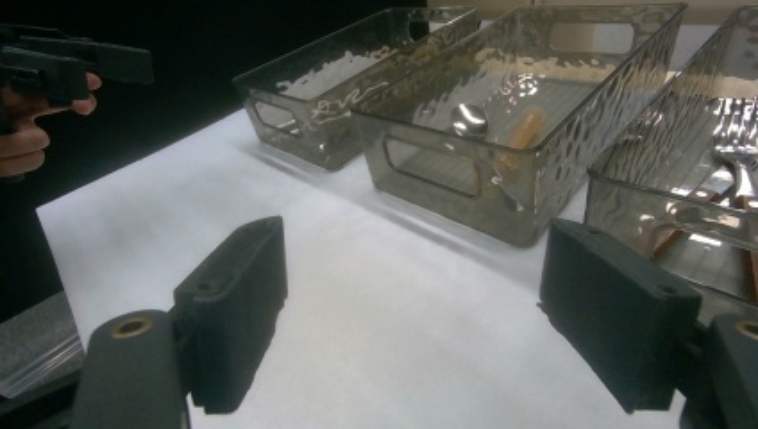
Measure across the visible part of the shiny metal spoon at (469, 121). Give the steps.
Real span ≈ 3.1 cm
Edge pixels: (453, 121), (487, 121)
Span in pixels = 487 - 453 = 34 px
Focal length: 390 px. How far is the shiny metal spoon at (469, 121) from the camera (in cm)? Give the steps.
Depth = focal length * real span / span in pixels = 390 * 3.1 / 34 = 35.6 cm
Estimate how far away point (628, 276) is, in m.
0.063
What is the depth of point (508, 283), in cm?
23.9
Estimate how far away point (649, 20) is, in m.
0.346
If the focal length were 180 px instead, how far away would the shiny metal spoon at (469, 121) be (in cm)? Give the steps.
Depth = focal length * real span / span in pixels = 180 * 3.1 / 34 = 16.4 cm
